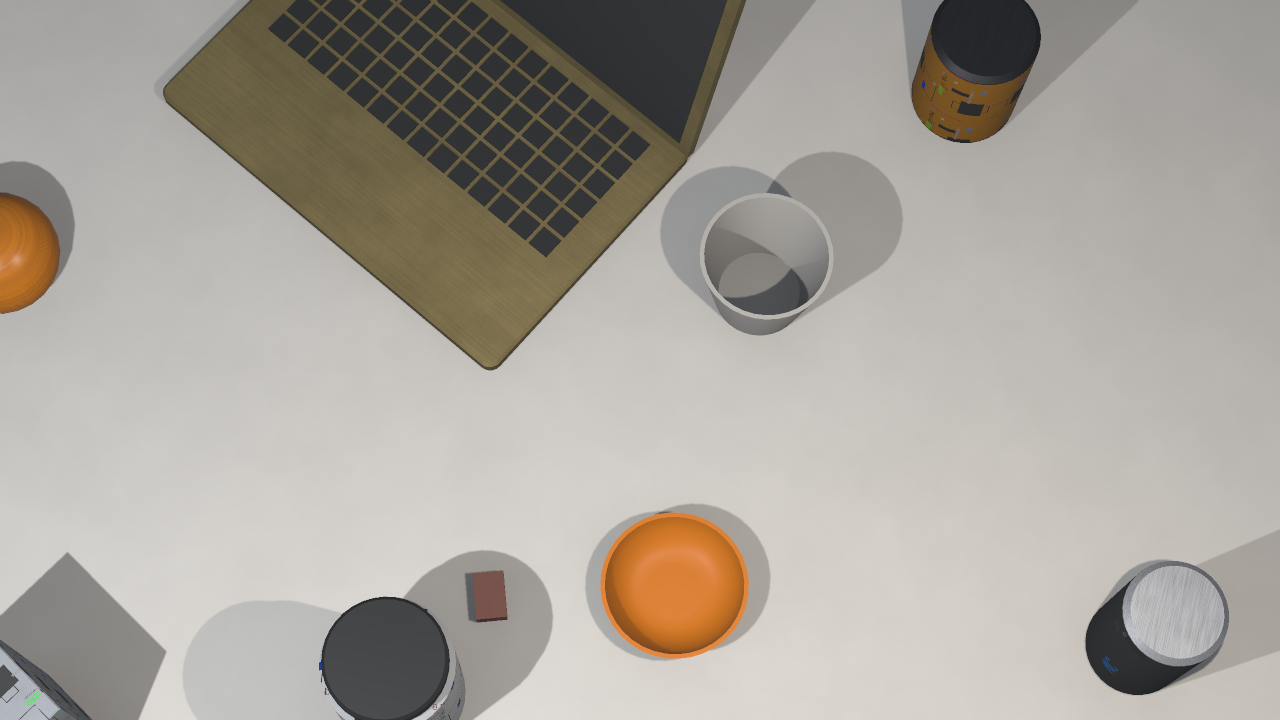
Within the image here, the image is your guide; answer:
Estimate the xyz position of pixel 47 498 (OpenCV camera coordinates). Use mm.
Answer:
(-399, 93, 1563)

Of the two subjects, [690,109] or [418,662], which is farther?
[690,109]

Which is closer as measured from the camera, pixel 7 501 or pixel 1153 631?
pixel 1153 631

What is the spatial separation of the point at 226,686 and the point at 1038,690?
1.758ft

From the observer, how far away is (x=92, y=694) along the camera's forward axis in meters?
1.525

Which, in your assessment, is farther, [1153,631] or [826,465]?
[826,465]

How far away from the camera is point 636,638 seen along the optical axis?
1.525m

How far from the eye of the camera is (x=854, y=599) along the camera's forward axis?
1.553 meters

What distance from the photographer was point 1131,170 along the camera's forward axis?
164.8cm

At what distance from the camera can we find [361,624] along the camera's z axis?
55.25 inches

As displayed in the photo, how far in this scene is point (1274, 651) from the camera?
1.548m

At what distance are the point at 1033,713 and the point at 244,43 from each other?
71.8 centimetres

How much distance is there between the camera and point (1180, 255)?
5.346 ft

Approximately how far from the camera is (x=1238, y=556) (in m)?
1.567

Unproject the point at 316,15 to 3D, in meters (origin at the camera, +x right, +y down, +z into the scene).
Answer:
(-0.231, -0.246, 1.656)

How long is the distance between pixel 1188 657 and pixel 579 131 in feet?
1.814

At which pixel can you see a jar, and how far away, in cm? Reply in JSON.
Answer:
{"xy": [391, 664], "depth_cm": 139.7}

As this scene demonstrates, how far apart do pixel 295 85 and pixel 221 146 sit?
6.8 centimetres

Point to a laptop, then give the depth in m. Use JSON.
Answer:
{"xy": [463, 135], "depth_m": 1.632}
